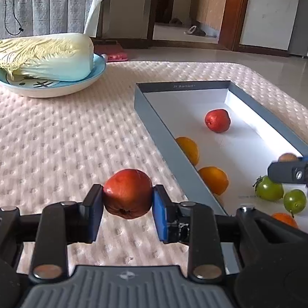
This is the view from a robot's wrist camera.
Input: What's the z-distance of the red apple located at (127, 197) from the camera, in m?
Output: Close to 0.140 m.
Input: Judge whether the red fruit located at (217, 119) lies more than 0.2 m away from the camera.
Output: yes
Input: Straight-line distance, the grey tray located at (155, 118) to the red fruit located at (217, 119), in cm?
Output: roughly 9.4 cm
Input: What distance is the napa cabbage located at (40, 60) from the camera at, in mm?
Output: Looks like 394 mm.
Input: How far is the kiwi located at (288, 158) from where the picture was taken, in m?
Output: The depth is 0.212 m.
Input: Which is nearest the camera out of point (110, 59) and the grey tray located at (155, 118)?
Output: The closer one is the grey tray located at (155, 118).
